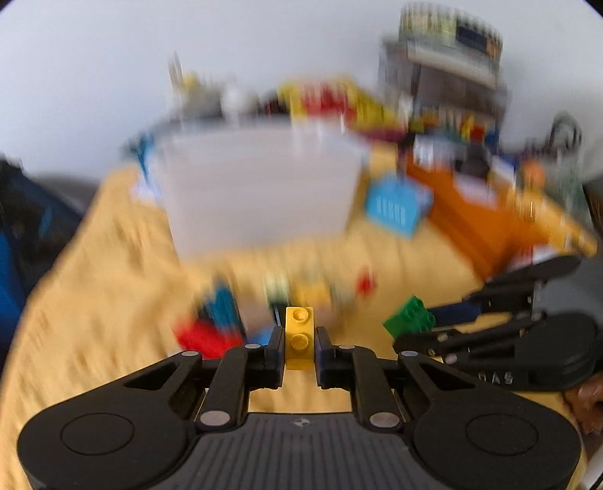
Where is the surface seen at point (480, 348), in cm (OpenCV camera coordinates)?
(10.0, 5.5, 12.8)

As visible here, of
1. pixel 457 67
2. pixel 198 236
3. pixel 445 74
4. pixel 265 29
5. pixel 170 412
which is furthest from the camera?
pixel 265 29

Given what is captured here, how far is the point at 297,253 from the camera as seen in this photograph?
0.385 m

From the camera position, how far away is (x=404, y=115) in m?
0.563

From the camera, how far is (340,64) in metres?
0.698

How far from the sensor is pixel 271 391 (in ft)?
0.742

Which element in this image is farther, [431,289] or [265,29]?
[265,29]

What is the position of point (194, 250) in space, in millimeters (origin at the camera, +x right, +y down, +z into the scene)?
(-133, 6, 341)

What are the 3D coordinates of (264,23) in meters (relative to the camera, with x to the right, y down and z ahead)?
(-0.095, -0.599, 0.595)

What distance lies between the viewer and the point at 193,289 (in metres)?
0.309

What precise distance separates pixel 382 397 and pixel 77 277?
0.380 m

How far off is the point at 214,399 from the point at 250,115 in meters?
0.706

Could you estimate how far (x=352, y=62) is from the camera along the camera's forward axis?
0.699m

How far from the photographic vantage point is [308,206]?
36.6 centimetres

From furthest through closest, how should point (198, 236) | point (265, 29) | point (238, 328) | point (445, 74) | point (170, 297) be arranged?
point (265, 29), point (445, 74), point (198, 236), point (170, 297), point (238, 328)

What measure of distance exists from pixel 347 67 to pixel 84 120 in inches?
31.45

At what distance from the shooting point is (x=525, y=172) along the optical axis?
1.307 ft

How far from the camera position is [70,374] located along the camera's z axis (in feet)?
0.625

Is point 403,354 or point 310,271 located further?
point 310,271

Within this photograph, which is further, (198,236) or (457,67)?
(457,67)

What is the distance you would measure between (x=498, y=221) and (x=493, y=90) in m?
0.442

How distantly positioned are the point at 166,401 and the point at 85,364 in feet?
0.802

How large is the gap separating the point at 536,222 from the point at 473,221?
0.131 metres
